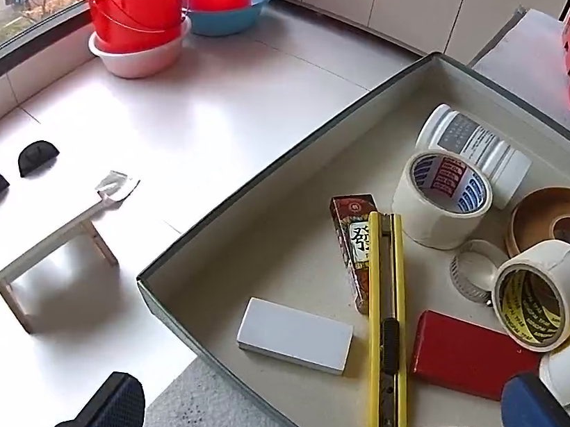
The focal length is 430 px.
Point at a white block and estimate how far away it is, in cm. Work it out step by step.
Location: (295, 335)
Opposite edges: (241, 321), (349, 351)
Apparent span = sqrt((349 - 241)^2 + (351 - 321)^2) = 112 px
Real span ≈ 5.0 cm
Depth = focal length * real span / apparent span = 430 * 5.0 / 112 = 19.2 cm
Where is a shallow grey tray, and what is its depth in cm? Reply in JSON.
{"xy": [263, 191], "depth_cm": 21.5}
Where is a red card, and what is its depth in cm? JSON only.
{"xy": [465, 354], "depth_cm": 19.2}
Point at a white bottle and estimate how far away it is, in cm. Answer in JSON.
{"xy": [479, 146], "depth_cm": 23.6}
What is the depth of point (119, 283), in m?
0.775
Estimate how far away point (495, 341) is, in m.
0.197
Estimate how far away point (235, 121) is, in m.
1.079
